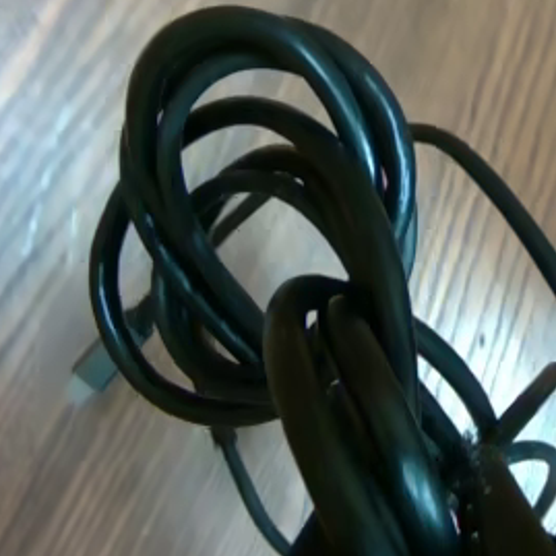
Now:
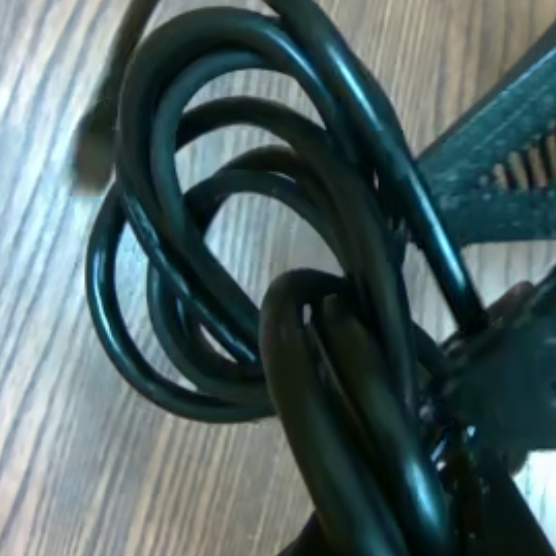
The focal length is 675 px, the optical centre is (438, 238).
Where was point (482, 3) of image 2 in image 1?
[532, 15]
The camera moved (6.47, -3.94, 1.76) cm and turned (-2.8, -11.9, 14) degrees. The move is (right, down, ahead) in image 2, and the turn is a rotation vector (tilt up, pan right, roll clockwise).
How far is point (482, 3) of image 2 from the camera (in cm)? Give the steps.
Same point in image 1: (532, 15)
Lens distortion: small
With the camera's turn undone = (532, 15) rotated by (2.8, 11.9, -14) degrees = (617, -68)
Parallax in x = 617 - 482 = 135 px
Pixels from centre = 617 - 438 = 179 px
Depth = (focal length × move right - pixels from centre × move ahead) / parallax = (675 × 6.47 - 179 × 1.76) / 135 = (4367.25 - 315.04) / 135 = 4052.21 / 135 = 30.0 cm
